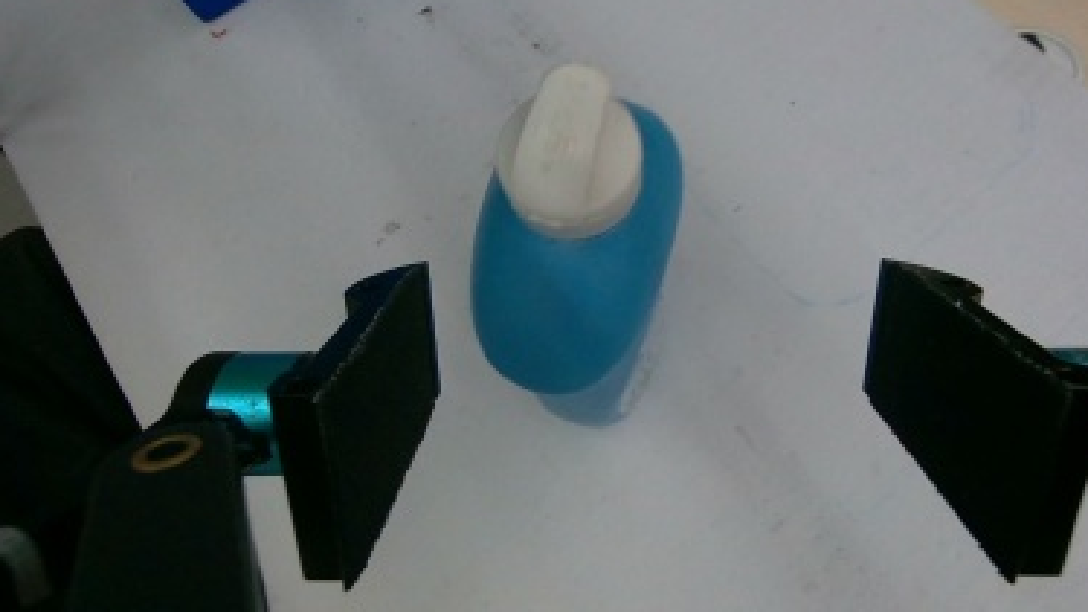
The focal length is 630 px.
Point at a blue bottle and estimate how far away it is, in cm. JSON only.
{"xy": [578, 213], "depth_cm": 14.1}
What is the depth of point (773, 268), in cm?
32.2
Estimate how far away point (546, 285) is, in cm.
15.4
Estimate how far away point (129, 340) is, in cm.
33.9
